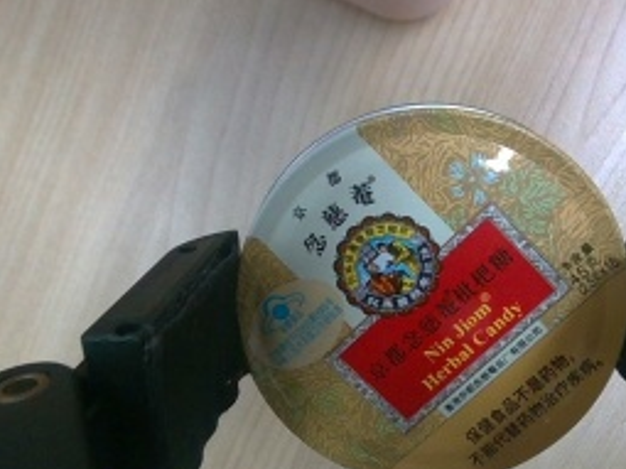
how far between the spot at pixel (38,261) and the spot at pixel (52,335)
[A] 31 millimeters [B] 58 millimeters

[A]

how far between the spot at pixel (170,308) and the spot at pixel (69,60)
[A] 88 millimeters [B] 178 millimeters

[B]

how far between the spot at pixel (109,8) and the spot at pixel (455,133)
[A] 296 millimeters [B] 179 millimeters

[B]

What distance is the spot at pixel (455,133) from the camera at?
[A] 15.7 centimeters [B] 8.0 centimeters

[B]

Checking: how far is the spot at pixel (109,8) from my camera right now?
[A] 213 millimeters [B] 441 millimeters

[A]

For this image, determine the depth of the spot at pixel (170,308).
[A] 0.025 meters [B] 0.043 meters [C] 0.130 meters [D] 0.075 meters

[D]

